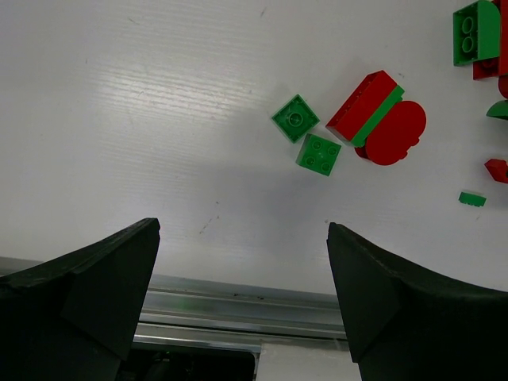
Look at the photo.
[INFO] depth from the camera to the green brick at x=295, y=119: 29 cm
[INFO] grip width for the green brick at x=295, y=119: 3 cm
